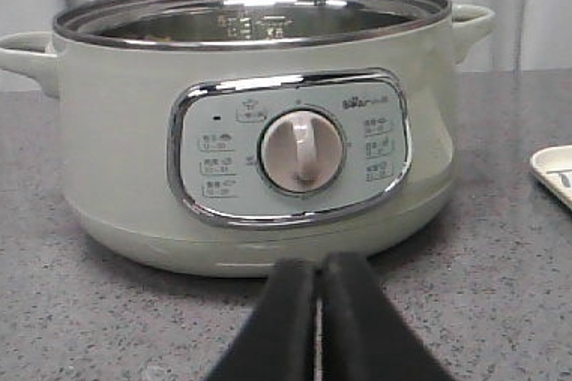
1. The pot at column 263, row 128 — how far ahead of the fingertips along the approach axis (cm)?
21.7
2. Is the gripper pointing at the pot at column 263, row 128 tightly enough, meaning within 3 centimetres?
No
